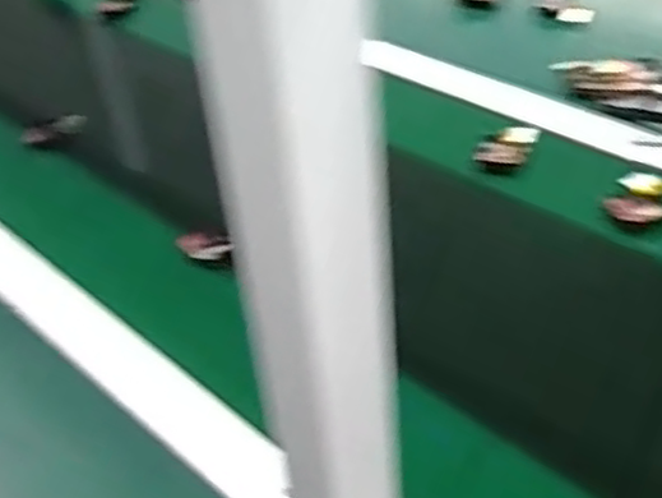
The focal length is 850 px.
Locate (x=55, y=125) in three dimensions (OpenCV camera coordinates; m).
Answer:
(-0.265, -0.118, 0.808)

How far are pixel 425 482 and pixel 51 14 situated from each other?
0.917 m

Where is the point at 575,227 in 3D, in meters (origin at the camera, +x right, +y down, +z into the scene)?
(0.189, -0.016, 0.665)

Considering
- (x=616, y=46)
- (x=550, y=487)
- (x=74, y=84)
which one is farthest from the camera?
(x=74, y=84)

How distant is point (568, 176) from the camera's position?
0.711 metres

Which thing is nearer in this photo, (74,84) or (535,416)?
(535,416)

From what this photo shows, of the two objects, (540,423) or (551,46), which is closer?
(540,423)

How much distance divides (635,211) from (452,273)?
0.146 m

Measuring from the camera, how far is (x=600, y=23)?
91.1 cm

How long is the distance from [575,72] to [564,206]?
19.1 cm

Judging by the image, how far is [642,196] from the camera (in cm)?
65.7

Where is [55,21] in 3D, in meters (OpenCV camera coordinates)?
(-0.383, -0.316, 1.168)

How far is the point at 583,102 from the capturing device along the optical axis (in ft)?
2.581

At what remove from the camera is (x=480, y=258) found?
2.214 feet

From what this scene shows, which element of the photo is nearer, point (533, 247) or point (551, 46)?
point (533, 247)

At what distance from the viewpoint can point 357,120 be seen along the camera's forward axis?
0.954 ft

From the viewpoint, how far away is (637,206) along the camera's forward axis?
65.7 cm

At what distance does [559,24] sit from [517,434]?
475mm

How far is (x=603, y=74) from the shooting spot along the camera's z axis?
79.9 centimetres

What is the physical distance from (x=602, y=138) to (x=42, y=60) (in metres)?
0.788

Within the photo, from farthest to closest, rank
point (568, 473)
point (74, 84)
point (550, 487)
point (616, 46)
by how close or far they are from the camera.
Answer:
point (74, 84) → point (616, 46) → point (568, 473) → point (550, 487)

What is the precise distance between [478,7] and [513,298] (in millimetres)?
424

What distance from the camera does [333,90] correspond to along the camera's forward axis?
0.275 meters
